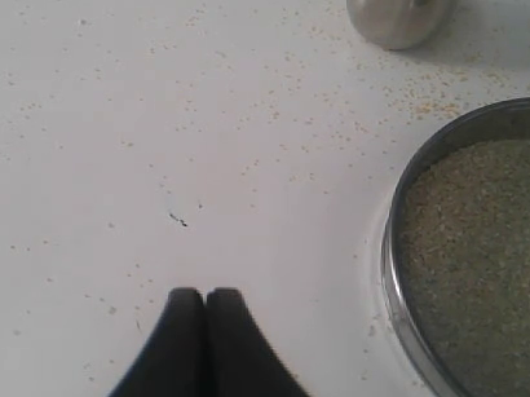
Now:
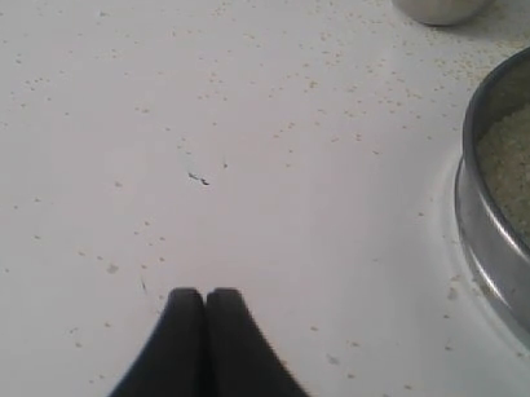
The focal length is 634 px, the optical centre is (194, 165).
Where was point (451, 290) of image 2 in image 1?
[371, 328]
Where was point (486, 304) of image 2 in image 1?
[396, 340]
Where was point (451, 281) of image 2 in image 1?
[372, 319]
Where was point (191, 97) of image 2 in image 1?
[170, 128]
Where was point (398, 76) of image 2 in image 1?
[350, 107]
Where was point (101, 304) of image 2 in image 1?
[105, 343]
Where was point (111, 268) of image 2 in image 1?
[111, 310]
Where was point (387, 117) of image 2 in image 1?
[336, 153]
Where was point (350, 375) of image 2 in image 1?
out of view
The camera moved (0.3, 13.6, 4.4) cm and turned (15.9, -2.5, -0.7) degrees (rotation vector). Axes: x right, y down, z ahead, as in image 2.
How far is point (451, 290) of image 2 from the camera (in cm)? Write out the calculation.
In image 1: (371, 328)
Lens distortion: small
With the camera's turn undone = (371, 328) rotated by (-15.9, 2.5, 0.7) degrees = (422, 543)
Parallax in y = 543 - 290 = 253 px
Pixels from centre = 543 - 165 = 378 px
Depth = (focal length * move down - pixels from centre * move ahead) / parallax = (634 * 13.6 - 378 * 4.4) / 253 = (8622.4 - 1663.2) / 253 = 6959.2 / 253 = 27.5 cm
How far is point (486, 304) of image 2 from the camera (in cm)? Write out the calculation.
In image 1: (396, 340)
Lens distortion: small
With the camera's turn undone = (396, 340) rotated by (-15.9, 2.5, 0.7) degrees = (452, 559)
Parallax in y = 559 - 304 = 255 px
Pixels from centre = 559 - 165 = 394 px
Depth = (focal length * move down - pixels from centre * move ahead) / parallax = (634 * 13.6 - 394 * 4.4) / 255 = (8622.4 - 1733.6) / 255 = 6888.8 / 255 = 27.0 cm
